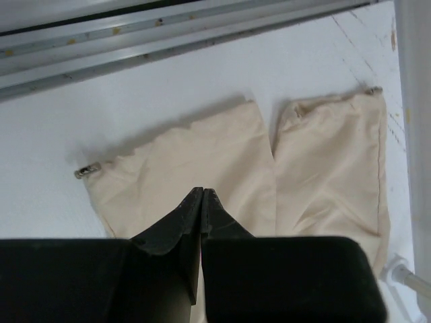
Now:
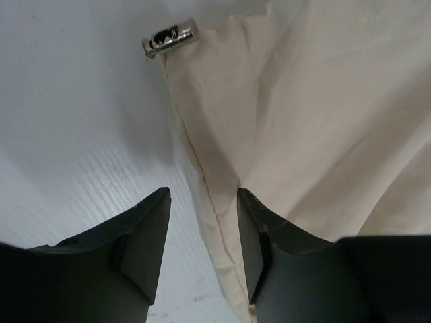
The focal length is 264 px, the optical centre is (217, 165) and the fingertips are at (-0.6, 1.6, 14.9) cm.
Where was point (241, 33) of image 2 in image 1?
[122, 164]
